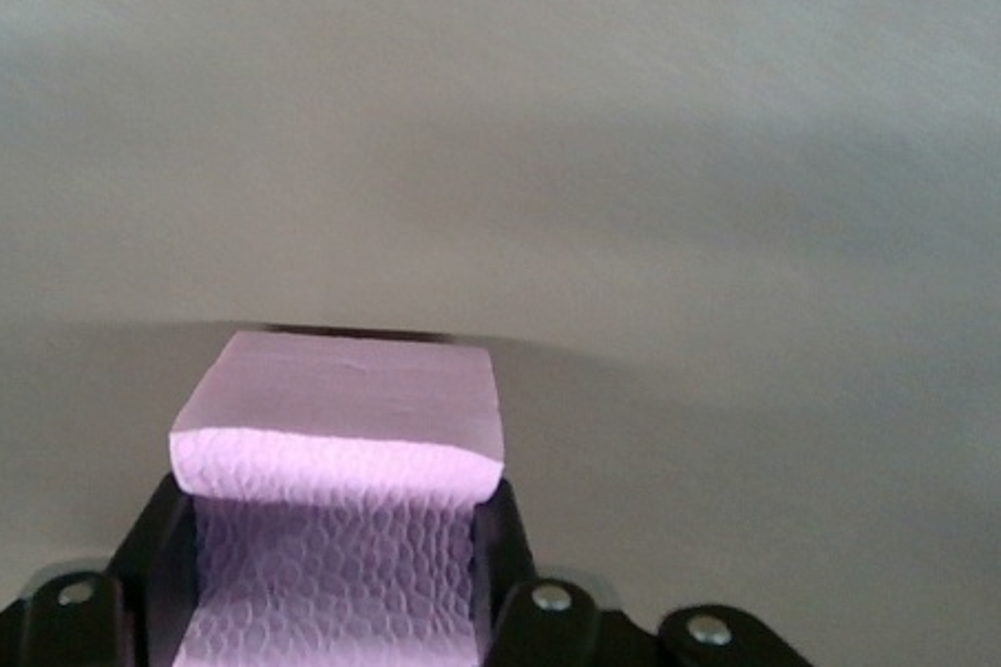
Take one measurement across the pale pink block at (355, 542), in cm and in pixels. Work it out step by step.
True span ≈ 4.6 cm
Opposite edges: (200, 536), (469, 547)
Span in pixels = √((469 - 200)² + (547 - 536)²) = 269 px
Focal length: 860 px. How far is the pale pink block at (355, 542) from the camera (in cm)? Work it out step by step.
Depth = focal length · true span / span in pixels = 860 · 4.6 / 269 = 14.7 cm
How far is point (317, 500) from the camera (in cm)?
14.2
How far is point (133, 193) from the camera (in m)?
0.208
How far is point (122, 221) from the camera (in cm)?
21.0
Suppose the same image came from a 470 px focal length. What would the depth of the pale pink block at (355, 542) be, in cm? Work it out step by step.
Depth = focal length · true span / span in pixels = 470 · 4.6 / 269 = 8.0 cm
